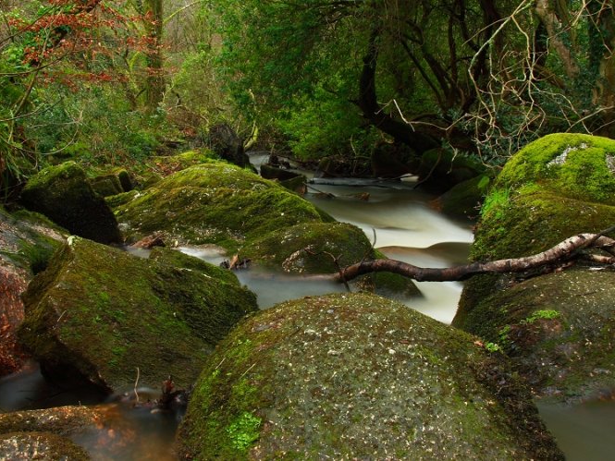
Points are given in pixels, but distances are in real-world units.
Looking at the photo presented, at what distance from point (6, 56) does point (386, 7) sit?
6614 millimetres

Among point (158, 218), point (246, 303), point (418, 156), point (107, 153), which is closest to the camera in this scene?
point (246, 303)

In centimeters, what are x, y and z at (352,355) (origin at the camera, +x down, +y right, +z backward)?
(50, 18, -223)

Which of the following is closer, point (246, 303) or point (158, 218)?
point (246, 303)

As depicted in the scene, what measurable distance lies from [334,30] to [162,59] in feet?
21.5

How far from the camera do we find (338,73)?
42.5 ft

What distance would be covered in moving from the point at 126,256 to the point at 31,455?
174 centimetres

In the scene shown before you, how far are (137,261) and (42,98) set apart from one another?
16.1ft

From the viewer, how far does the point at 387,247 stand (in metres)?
7.71

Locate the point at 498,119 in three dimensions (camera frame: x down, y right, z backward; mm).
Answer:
(-1782, 3075, -8901)

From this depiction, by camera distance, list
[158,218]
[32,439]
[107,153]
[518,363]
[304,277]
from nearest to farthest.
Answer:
[32,439] < [518,363] < [304,277] < [158,218] < [107,153]

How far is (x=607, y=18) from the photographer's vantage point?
787 centimetres

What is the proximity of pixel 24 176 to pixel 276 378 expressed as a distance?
4.34m

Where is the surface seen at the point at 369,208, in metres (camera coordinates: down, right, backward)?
(-0.46, 1.28, -11.45)

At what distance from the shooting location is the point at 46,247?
4.51 meters

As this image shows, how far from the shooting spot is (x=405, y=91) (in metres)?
14.5

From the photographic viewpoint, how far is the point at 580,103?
8258mm

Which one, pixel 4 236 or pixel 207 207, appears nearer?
pixel 4 236

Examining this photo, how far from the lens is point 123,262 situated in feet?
11.7

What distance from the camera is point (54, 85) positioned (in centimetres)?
886

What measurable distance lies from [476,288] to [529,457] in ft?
7.17

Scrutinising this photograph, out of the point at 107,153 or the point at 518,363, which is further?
the point at 107,153

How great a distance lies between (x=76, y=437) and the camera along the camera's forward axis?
2.42 m
